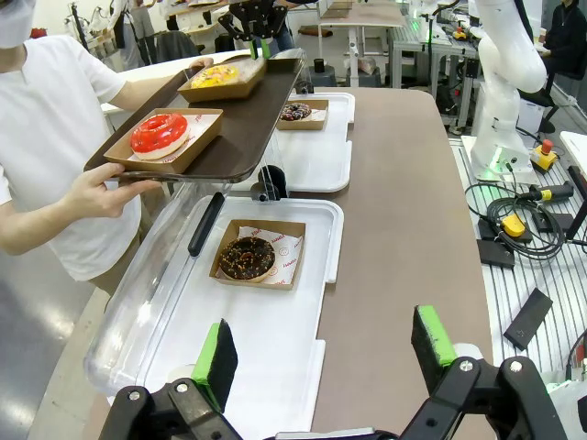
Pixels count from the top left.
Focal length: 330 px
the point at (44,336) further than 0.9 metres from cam Yes.
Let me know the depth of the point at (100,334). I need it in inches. 12.7 inches.
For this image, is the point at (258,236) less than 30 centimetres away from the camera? No.
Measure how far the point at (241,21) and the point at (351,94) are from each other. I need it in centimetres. 49.6 centimetres.
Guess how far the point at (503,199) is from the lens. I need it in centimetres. 79.1 centimetres.
